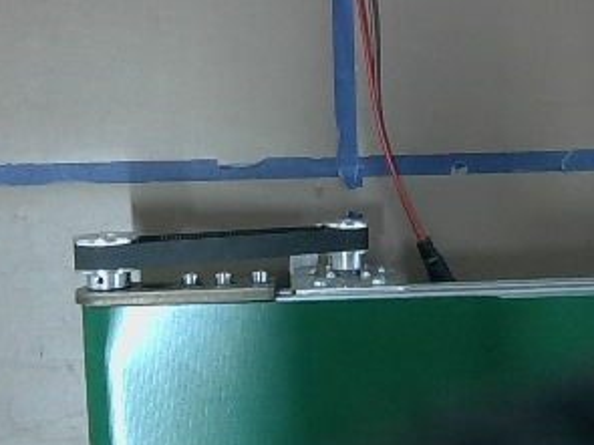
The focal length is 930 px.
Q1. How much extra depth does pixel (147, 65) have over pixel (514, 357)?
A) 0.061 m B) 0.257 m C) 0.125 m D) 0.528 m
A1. A) 0.061 m

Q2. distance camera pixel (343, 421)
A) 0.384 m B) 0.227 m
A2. A) 0.384 m

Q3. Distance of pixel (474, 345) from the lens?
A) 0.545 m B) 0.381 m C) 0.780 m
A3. B) 0.381 m

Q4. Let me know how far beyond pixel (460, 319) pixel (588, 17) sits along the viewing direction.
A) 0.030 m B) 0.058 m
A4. B) 0.058 m

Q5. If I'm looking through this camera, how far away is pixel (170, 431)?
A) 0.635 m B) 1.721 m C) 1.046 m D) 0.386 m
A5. D) 0.386 m

